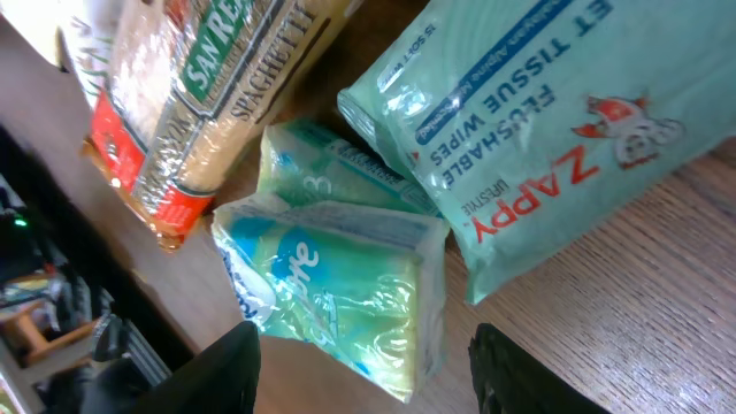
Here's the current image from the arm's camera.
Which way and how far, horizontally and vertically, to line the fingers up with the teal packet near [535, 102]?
1.4 in right / 2.3 in up
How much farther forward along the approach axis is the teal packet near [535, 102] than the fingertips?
0.3 in
